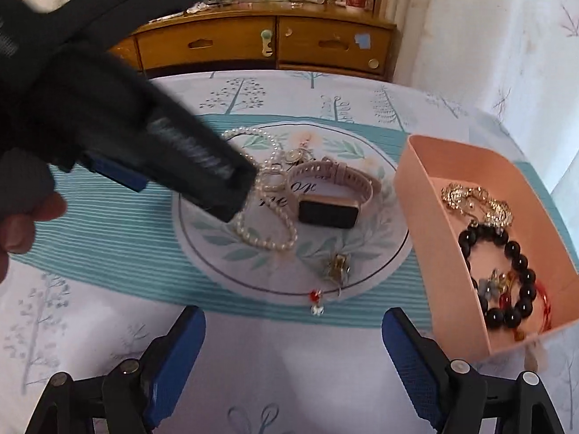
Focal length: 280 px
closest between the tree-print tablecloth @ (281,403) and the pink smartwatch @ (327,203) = the tree-print tablecloth
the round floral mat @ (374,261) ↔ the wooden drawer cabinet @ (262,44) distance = 0.843 meters
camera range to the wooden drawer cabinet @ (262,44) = 0.717 meters
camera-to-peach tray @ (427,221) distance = 0.170 meters
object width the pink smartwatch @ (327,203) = 0.069 meters
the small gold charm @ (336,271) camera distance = 0.177 meters
